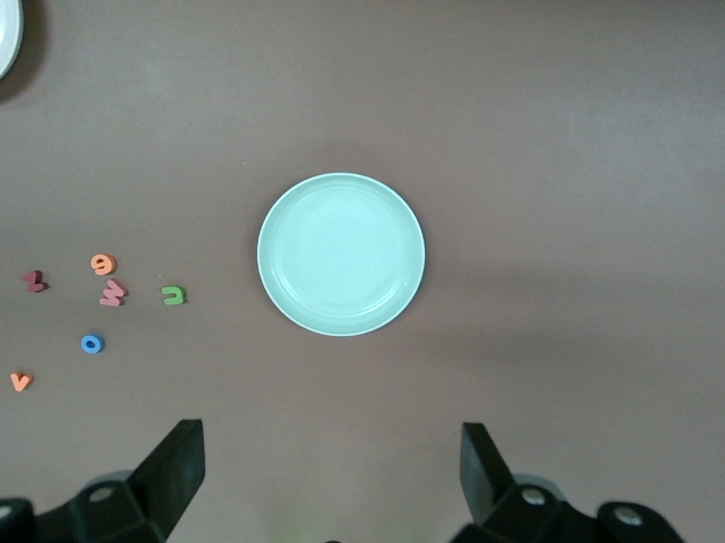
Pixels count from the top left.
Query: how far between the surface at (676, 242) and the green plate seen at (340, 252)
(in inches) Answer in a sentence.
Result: The Euclidean distance from the surface at (676, 242) to the green plate seen at (340, 252) measures 16.6 inches.
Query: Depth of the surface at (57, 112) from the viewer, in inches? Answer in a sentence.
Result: From the lens, the surface at (57, 112) is about 19.9 inches away.
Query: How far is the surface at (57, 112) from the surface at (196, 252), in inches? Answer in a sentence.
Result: distance from the surface at (57, 112) to the surface at (196, 252) is roughly 8.8 inches
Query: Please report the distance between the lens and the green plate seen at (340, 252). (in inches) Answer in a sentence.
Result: In this image, the depth of the green plate seen at (340, 252) is roughly 21.3 inches.
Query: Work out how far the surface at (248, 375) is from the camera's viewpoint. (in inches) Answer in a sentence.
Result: From the viewpoint of this photo, the surface at (248, 375) is 23.0 inches away.
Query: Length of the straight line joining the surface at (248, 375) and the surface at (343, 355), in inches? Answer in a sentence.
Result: Taking depth into account, the surface at (248, 375) and the surface at (343, 355) are 5.1 inches apart.
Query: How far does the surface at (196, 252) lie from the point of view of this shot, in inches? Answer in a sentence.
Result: From where the picture was taken, the surface at (196, 252) is about 21.4 inches away.
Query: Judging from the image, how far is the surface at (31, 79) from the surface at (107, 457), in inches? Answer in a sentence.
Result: The Euclidean distance from the surface at (31, 79) to the surface at (107, 457) measures 19.5 inches.
